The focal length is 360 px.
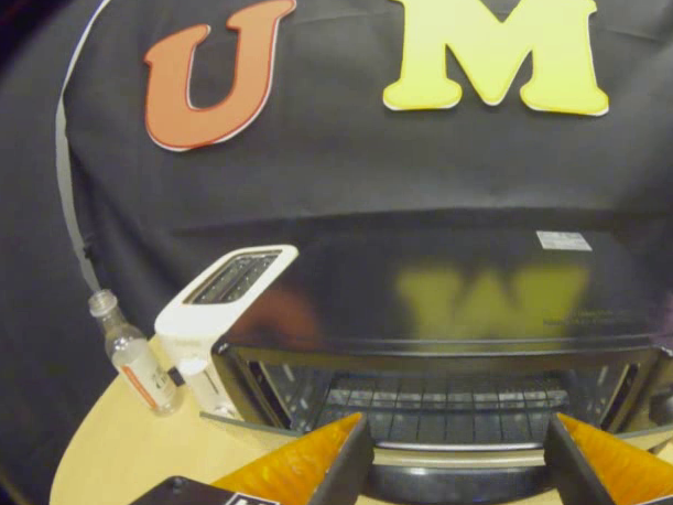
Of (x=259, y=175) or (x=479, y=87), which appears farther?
(x=259, y=175)

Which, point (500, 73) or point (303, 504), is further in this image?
point (500, 73)

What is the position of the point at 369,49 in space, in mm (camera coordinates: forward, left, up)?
(465, -15, 360)

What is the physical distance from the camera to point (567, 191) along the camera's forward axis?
1.494 feet

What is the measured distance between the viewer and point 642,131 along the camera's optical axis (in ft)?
1.260

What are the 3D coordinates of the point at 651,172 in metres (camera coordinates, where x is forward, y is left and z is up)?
(0.399, -0.493, 0.176)

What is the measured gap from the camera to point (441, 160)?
492 millimetres

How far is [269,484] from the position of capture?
0.090m

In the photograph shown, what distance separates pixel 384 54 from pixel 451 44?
0.100m

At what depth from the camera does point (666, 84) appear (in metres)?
0.338

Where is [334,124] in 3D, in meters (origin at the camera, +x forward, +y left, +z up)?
(0.517, 0.018, 0.224)

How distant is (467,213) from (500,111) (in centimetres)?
18.8

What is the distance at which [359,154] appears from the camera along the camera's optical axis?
0.522 metres

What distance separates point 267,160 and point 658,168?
25.75 inches

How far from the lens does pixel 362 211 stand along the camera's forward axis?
0.546m

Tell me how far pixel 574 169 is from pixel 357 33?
42.9cm

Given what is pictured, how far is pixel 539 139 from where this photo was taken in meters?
0.443

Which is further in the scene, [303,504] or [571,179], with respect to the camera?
[571,179]

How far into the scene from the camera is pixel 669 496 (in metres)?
0.036

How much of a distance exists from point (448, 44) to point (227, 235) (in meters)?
0.507

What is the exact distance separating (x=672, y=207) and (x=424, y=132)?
18.06 inches
